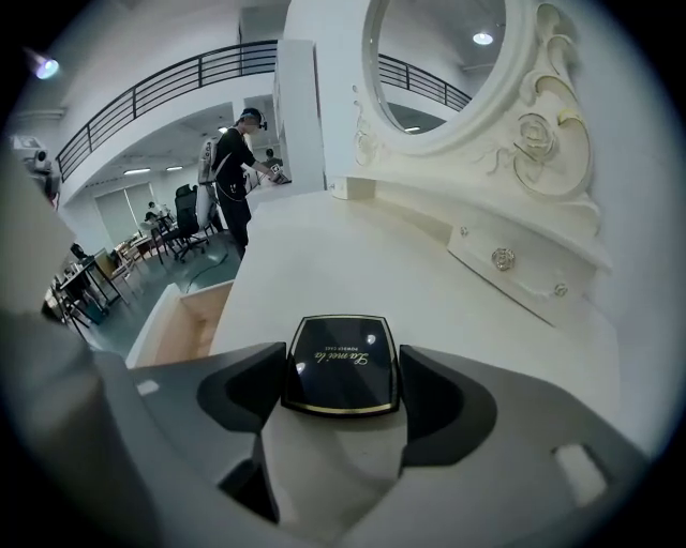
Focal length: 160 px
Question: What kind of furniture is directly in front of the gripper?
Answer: It is a white vanity table with a mirror and ornate carved decoration.

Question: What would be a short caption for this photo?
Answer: Gripper holding a black compact

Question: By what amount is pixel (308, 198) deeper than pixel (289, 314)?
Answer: 462mm

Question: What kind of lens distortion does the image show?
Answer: Fisheye distortion with dark corners

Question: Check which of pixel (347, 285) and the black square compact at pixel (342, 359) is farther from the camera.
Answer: Pixel (347, 285)

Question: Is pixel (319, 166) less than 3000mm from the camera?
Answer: Yes

